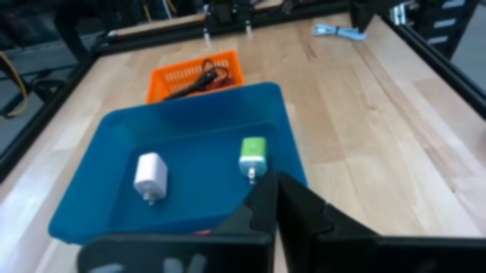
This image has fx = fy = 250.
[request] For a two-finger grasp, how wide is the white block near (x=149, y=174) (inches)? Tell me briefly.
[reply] About 1.7 inches, judging by the image.
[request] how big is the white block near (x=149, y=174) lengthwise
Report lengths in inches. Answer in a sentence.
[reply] My estimate is 2.5 inches.
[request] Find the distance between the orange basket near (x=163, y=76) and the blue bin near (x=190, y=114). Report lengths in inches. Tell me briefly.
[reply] Approximately 5.4 inches.
